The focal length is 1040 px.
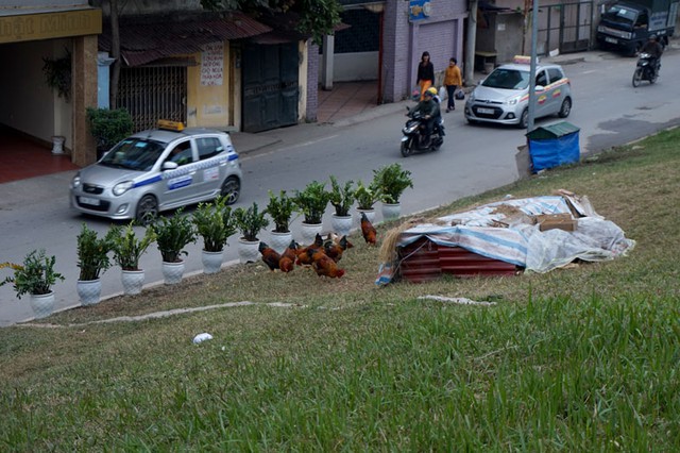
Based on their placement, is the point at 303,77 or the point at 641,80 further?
the point at 641,80

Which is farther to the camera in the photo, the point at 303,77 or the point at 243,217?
the point at 303,77

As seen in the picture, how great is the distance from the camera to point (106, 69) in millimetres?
22719

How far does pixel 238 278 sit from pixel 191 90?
1219 cm

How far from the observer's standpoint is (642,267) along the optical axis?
36.3ft

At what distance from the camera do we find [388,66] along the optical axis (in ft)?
104

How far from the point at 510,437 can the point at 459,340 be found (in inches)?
72.2

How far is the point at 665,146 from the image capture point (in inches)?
864

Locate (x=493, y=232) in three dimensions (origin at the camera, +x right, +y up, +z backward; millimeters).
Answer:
(1824, -69, -12305)

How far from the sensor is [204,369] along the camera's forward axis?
873cm

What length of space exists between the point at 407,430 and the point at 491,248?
630 cm

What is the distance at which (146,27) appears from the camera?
2414 cm

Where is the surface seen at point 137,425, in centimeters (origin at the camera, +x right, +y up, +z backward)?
(-143, -141, -732)

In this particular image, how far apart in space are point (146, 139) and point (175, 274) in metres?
5.47

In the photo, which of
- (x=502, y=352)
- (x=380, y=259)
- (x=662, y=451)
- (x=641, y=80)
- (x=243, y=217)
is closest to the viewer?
(x=662, y=451)

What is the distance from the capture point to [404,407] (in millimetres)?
6414

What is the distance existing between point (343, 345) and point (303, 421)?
7.25 ft

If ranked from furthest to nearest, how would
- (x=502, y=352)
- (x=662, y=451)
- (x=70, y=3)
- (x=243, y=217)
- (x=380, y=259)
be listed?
(x=70, y=3) > (x=243, y=217) > (x=380, y=259) > (x=502, y=352) > (x=662, y=451)

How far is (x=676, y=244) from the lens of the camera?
1241 centimetres

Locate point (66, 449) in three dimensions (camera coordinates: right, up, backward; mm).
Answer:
(-1888, -1536, -7148)

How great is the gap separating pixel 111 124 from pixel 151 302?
29.9 feet

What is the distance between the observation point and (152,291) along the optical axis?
1449 cm
